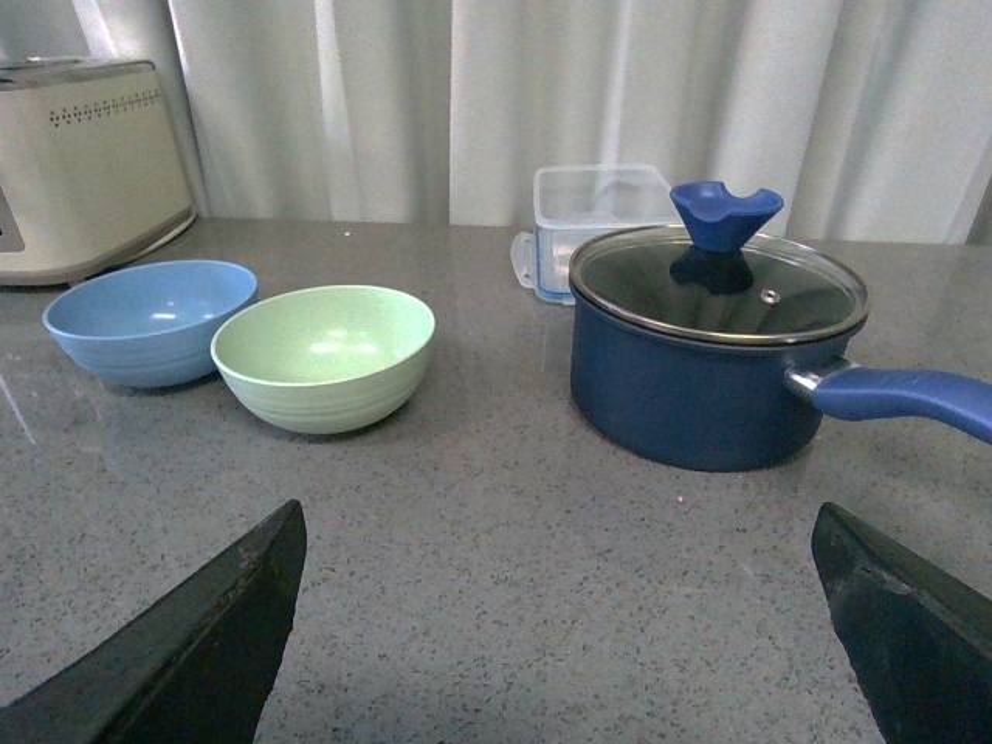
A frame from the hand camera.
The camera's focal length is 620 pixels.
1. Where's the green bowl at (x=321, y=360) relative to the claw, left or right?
I'm going with left.
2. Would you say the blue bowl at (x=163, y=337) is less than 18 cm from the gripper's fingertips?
no
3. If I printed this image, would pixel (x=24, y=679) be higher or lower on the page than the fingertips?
Pixel (x=24, y=679) is lower in the image.
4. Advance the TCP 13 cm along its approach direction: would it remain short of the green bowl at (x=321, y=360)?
yes
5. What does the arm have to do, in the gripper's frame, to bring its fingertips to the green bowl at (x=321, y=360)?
Go 13.5 cm to the left, 14.0 cm down and 31.3 cm forward.
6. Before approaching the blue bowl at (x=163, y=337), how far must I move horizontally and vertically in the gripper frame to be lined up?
Aligning the claw with the blue bowl at (x=163, y=337) in the gripper's own frame takes 22.0 cm to the left and 10.1 cm down.
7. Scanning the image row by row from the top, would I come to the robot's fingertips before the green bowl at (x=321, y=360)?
No.
